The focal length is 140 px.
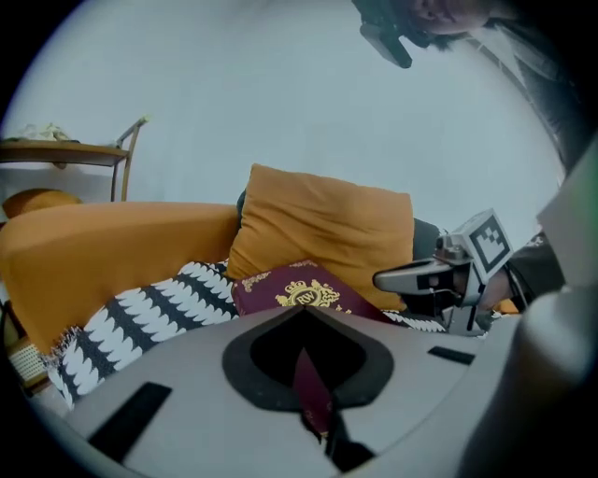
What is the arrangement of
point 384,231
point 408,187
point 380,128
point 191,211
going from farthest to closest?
point 408,187 → point 380,128 → point 384,231 → point 191,211

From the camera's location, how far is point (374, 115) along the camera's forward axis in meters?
0.458

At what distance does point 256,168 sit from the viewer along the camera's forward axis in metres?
0.372

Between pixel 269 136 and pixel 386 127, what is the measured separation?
1.727 ft

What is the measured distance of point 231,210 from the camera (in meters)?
0.384

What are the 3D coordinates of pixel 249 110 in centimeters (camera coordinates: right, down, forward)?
(-23.7, -59.5, 50.1)

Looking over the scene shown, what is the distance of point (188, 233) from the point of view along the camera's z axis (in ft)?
0.800

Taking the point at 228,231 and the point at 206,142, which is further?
the point at 206,142

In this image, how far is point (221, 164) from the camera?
0.592 m

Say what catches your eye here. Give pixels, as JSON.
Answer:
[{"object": "wooden shelf", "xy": [64, 149]}, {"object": "book", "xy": [297, 290]}]

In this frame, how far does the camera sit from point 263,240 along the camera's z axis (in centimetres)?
29.5

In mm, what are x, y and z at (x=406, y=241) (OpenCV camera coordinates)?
(297, 9, 338)

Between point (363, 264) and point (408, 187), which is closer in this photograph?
point (363, 264)

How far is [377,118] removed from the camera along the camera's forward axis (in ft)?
1.517

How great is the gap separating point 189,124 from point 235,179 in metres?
0.467

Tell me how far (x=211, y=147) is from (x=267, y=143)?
0.295m

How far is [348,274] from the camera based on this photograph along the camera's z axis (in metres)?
0.305

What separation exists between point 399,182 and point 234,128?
32.22 inches
